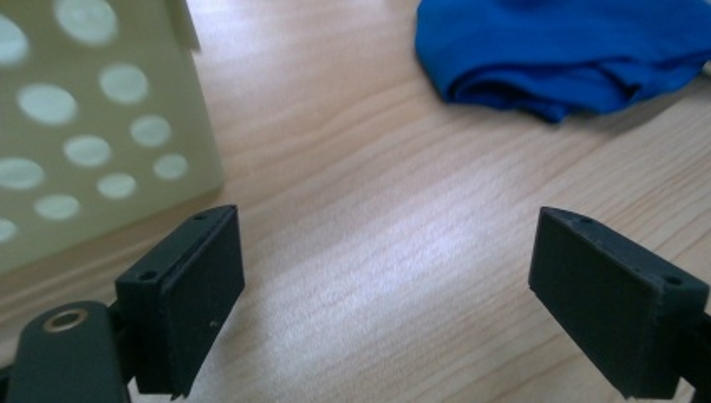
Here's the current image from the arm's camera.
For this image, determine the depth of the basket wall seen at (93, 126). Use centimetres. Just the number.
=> 8.6
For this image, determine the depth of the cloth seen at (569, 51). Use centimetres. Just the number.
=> 15.8
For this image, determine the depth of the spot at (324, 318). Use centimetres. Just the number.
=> 10.9
